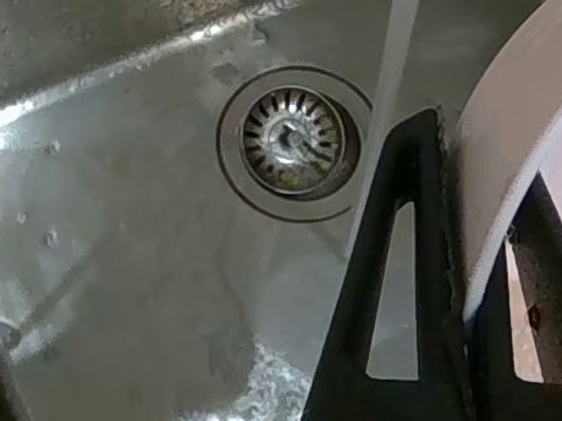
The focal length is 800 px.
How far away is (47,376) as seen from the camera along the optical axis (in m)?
0.504

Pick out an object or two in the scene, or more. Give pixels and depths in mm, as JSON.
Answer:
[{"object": "drain", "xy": [293, 140], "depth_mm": 560}]

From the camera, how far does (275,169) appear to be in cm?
55.3

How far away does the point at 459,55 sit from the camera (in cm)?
57.9

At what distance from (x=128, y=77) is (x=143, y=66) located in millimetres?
13

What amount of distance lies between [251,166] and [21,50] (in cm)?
16.3

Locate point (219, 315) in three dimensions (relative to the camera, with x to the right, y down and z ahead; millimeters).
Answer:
(-38, 67, 520)

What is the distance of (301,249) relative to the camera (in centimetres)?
53.6

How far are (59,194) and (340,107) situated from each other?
0.655 feet

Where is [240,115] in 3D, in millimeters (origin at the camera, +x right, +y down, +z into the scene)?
(-27, -67, 563)

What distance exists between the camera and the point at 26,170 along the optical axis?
539 mm

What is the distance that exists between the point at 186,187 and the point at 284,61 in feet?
0.386

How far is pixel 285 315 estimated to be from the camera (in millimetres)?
522

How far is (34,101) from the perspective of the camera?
0.551 m

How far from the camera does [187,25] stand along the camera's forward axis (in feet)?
1.848
